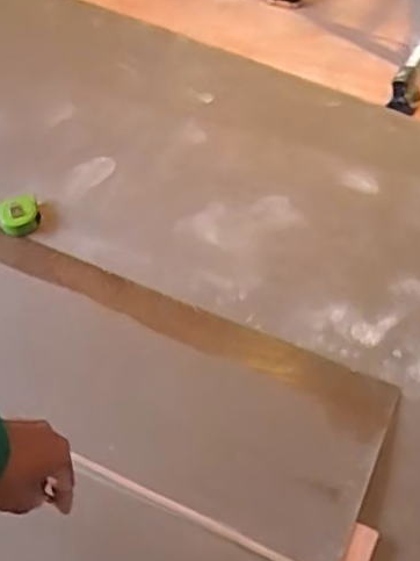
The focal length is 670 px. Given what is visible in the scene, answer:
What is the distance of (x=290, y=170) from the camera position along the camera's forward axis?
52.46 inches

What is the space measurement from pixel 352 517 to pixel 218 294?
432mm

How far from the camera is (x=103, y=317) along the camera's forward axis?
1.204 meters

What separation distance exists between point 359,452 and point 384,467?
0.043 meters

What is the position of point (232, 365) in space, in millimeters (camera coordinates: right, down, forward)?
(39, 146, 1151)

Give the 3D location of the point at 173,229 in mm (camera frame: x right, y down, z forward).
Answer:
(-69, -96, 1255)

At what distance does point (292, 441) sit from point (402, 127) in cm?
69.9

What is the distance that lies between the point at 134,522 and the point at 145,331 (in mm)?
339

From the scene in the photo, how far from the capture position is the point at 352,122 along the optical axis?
1.390 meters

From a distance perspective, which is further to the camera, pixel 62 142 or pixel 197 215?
pixel 62 142

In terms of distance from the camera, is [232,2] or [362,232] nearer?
[362,232]

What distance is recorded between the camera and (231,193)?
129.8 cm

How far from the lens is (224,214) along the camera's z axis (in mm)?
1274

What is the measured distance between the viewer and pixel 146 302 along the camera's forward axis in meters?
1.209

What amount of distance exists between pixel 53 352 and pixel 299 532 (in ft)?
1.698

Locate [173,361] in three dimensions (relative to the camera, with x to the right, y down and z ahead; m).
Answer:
(-0.065, 0.143, 1.171)

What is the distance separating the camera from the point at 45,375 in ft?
3.831

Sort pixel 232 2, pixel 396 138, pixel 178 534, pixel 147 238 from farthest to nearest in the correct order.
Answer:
pixel 232 2 > pixel 396 138 > pixel 147 238 > pixel 178 534

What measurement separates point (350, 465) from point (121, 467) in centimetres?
37.3

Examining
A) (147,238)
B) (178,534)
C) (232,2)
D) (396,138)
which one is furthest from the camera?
(232,2)

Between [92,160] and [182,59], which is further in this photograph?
[182,59]

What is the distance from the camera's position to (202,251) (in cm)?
123.5

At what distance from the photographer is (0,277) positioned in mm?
1221
